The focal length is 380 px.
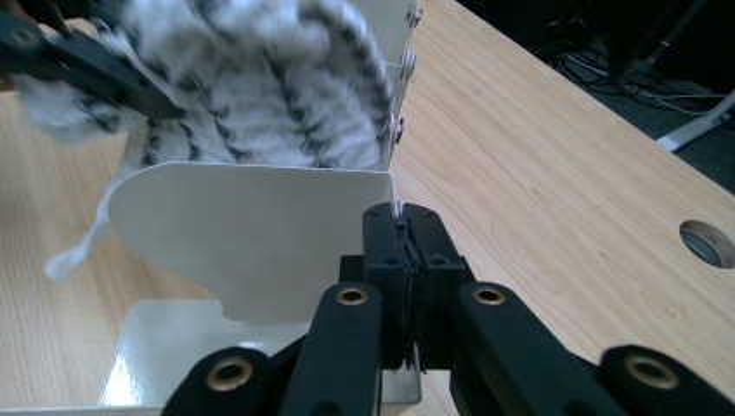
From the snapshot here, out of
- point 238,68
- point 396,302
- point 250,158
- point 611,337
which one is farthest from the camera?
point 611,337

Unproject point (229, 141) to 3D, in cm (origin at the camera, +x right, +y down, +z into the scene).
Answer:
(-5.7, -2.8, 15.7)

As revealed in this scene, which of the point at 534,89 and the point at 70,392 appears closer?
the point at 70,392

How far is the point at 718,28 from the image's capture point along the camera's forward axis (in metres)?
1.581

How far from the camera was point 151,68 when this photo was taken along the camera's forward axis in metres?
0.135

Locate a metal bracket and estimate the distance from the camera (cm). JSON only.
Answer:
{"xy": [262, 234], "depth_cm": 16.3}

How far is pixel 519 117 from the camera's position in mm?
399

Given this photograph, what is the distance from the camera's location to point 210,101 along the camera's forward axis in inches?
5.78

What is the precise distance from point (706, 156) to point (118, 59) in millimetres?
1969

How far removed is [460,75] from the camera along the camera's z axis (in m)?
0.431

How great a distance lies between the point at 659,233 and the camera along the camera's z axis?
1.069 ft

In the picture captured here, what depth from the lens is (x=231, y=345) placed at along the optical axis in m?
0.233

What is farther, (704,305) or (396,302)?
(704,305)

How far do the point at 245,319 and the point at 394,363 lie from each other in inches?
6.78

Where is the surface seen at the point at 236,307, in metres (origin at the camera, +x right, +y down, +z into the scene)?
(-0.073, 0.056, 0.211)

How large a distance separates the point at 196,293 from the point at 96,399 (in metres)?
0.074

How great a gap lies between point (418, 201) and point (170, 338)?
0.664 ft

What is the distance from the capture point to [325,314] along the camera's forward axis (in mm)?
65
